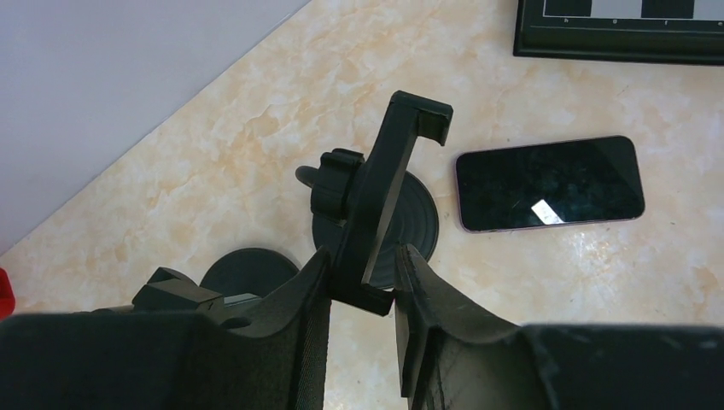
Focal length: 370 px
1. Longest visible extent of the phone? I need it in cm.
14.5 cm
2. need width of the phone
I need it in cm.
6.9 cm
